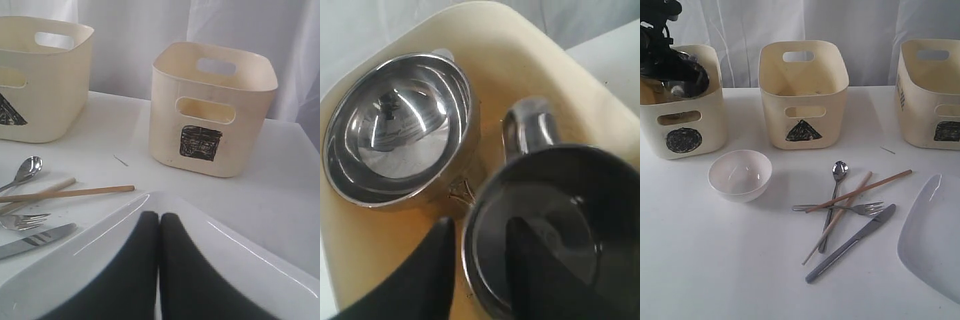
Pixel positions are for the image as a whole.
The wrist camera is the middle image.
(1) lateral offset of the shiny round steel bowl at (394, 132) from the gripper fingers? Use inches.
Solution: Approximately 2.5 in left.
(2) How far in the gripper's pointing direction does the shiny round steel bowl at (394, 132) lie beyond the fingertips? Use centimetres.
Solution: Roughly 14.5 cm ahead of the tips.
